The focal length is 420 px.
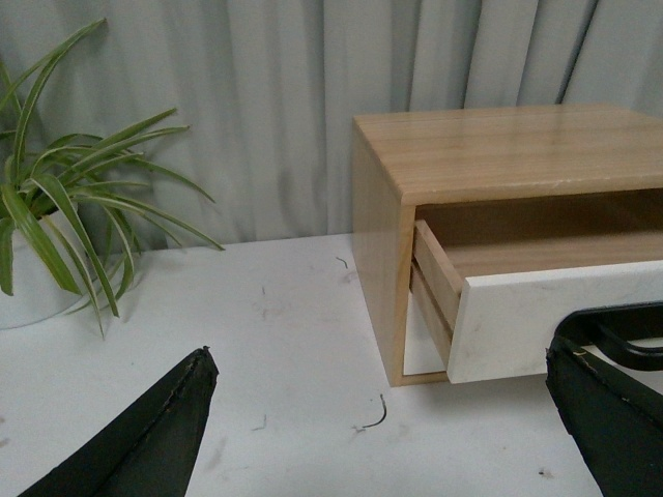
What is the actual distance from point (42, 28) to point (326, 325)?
0.46 metres

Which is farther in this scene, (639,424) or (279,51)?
(279,51)

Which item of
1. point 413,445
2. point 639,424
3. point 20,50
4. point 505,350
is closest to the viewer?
point 639,424

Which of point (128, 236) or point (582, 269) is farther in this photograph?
point (128, 236)

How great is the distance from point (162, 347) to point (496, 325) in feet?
1.17

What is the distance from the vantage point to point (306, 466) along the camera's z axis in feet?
1.09

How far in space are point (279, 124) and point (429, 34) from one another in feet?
0.71

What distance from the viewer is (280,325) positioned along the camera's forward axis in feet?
1.57

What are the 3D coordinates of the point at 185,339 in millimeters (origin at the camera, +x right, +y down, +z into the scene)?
(-162, 94, 460)

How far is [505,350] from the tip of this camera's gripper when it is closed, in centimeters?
17.1

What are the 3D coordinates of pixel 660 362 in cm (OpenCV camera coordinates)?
(17.1, 5.6, 21.3)

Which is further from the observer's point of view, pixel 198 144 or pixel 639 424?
pixel 198 144

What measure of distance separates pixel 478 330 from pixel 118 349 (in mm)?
383

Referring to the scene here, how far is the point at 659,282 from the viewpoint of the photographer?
0.22 m

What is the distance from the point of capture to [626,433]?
0.08 metres

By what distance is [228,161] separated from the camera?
567 millimetres

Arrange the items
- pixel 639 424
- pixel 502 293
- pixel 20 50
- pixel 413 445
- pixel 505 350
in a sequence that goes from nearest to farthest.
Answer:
pixel 639 424 < pixel 502 293 < pixel 505 350 < pixel 413 445 < pixel 20 50

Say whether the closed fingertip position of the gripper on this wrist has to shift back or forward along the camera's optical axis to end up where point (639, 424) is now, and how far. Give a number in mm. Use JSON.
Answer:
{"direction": "back", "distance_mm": 28}

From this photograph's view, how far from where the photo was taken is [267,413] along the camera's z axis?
377mm

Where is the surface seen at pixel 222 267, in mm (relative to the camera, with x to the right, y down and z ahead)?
(-153, 19, 581)

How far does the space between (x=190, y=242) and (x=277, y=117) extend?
0.23 metres

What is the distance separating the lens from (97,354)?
0.44 meters

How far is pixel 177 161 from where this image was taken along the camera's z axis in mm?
554

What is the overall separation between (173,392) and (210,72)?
0.51 metres

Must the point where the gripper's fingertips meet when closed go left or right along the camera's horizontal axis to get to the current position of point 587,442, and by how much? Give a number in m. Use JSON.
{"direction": "right", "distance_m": 0.045}

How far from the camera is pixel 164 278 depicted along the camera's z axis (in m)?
0.56

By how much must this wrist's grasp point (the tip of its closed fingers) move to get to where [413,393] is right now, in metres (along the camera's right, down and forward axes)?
(0.070, 0.112, 0.291)
